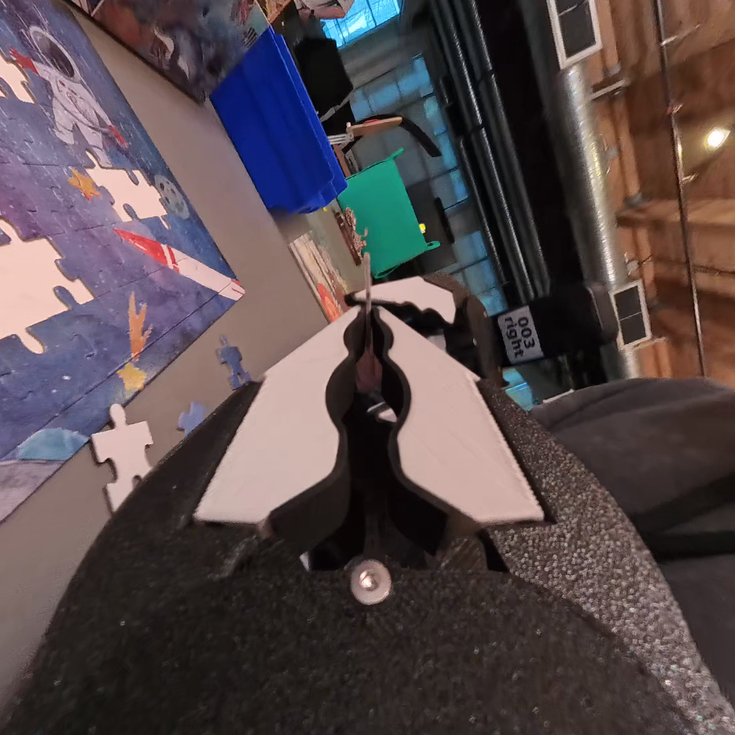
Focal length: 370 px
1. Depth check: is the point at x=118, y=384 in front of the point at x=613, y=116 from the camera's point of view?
yes
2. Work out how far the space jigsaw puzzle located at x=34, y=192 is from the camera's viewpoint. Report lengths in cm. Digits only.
16.2
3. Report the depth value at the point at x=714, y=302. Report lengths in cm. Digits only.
329.2
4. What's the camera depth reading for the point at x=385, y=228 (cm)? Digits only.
142.3
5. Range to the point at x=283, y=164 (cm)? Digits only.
45.3
